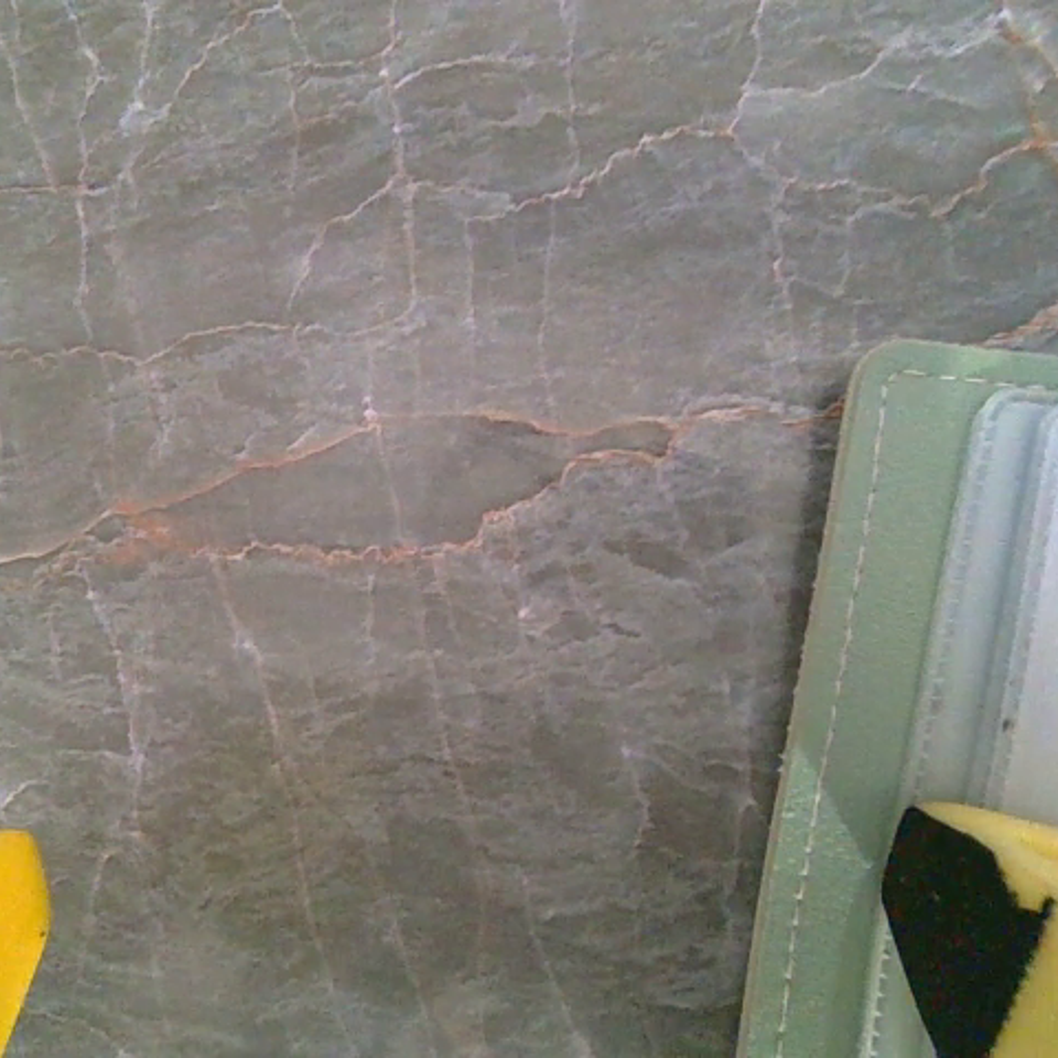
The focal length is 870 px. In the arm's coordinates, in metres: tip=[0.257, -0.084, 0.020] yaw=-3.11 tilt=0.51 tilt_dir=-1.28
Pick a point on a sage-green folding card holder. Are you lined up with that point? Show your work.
Sage-green folding card holder: pixel (937, 413)
Where the gripper would land: (482, 816)
Error right in the image ≈ 0.054 m
Error up in the image ≈ 0.047 m
Image right, in the arm's axes = (cos(yaw), sin(yaw)) = (cos(-3.11), sin(-3.11)) = (-1.000, -0.032)
Image up, in the arm's axes = (-sin(yaw), cos(yaw)) = (0.032, -1.000)
Move = error right × image right + error up × image up = 0.054 × (-1.000, -0.032) + 0.047 × (0.032, -1.000) = (-0.052, -0.049) m
New position = tip + move = (0.257, -0.084) + (-0.052, -0.049) = (0.205, -0.133) m
Length of the move = √((-0.052)² + (-0.049)²) = 0.071 m
Lined up (within 0.02 m)? 0.071 ≥ 0.02, so no
